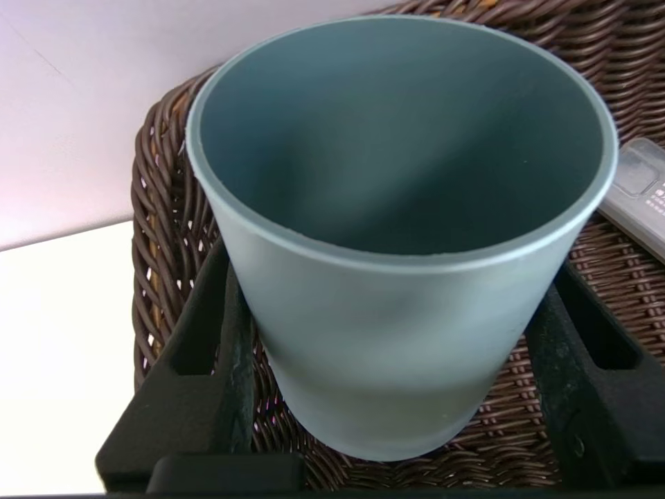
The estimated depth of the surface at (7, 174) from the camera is 23.1 centimeters.
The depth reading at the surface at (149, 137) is 16.6 centimeters.
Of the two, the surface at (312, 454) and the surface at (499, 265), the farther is the surface at (312, 454).
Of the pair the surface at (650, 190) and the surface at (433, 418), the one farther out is the surface at (650, 190).
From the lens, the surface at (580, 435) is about 8.0 centimeters away.
